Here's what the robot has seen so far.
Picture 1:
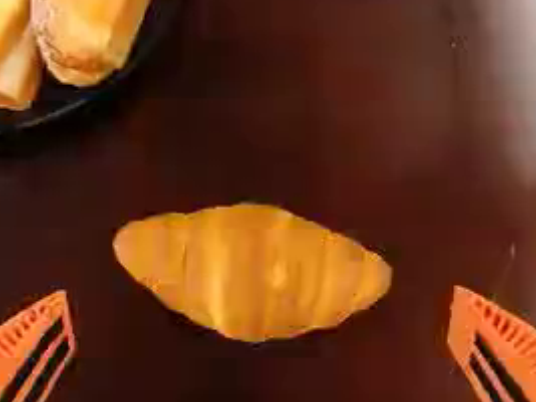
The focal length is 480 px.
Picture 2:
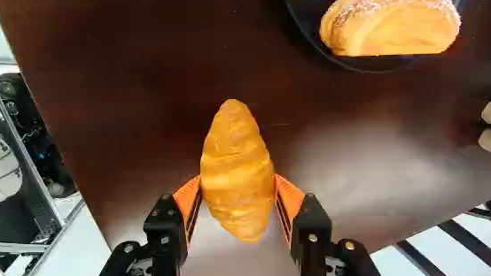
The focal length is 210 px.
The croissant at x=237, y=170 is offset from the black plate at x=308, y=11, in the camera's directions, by 7.0 cm to the left, 15.0 cm down and 3.9 cm back.
